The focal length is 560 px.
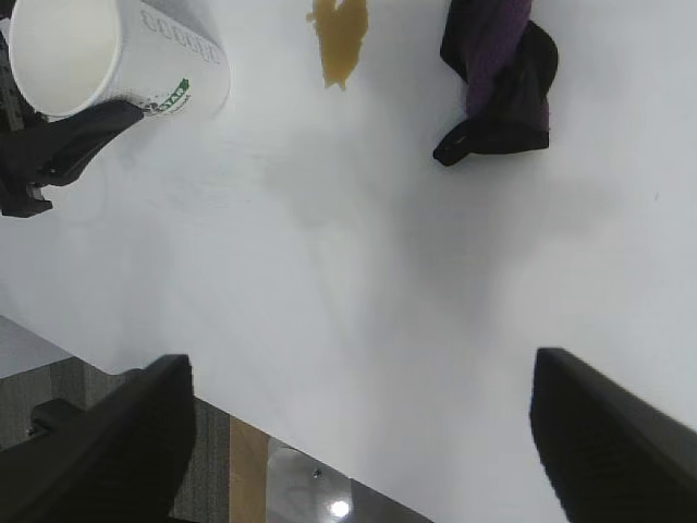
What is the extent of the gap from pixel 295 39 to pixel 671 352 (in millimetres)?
283

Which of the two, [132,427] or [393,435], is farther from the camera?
[393,435]

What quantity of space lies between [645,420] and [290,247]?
0.315 metres

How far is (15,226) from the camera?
580 millimetres

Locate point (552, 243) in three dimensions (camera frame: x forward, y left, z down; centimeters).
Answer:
(29.5, -10.5, -0.3)

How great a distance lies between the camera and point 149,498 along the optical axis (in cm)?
9.9

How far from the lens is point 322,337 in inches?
15.08

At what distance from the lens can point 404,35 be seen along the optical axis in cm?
32.4

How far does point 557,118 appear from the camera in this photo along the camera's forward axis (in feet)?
0.936

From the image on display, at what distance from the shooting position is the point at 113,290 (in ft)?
1.653

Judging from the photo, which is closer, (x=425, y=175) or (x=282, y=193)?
(x=425, y=175)

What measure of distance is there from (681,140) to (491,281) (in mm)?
114

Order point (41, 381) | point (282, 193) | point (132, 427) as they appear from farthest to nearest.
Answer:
point (41, 381)
point (282, 193)
point (132, 427)

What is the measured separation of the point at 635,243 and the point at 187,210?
0.315 metres

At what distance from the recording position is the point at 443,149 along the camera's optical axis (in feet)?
1.005

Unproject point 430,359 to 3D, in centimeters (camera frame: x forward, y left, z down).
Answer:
(34.1, -4.8, 6.7)

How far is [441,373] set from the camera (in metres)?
0.338

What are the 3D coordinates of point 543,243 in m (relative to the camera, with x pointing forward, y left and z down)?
(0.297, -0.102, -0.003)

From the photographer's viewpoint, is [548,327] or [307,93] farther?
[307,93]

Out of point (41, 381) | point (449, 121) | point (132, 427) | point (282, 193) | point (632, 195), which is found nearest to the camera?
point (132, 427)

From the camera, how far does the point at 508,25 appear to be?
26.2cm

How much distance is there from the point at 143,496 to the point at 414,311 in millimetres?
257

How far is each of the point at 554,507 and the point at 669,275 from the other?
0.467ft
